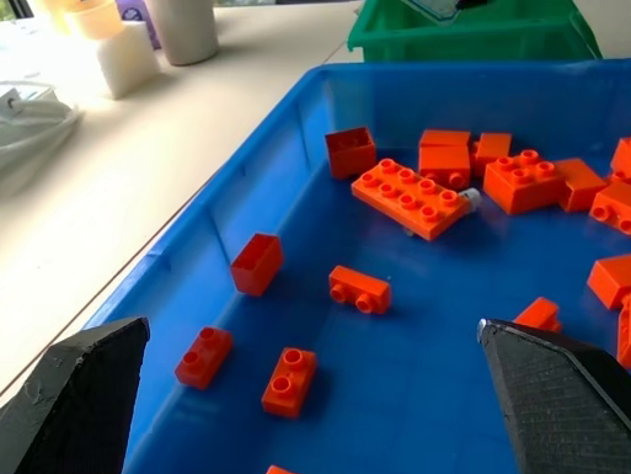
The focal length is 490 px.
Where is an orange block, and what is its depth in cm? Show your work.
Location: (427, 208)
Opposite edges: (397, 220), (422, 179)
Span in the image = √((422 − 397)² + (220 − 179)²) = 48 px
Physical span ≈ 2.7 cm
Depth = focal length × physical span ÷ span in the image = 490 × 2.7 ÷ 48 = 27.6 cm
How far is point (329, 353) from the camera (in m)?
0.229
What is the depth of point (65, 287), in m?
0.302
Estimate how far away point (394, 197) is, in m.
0.270
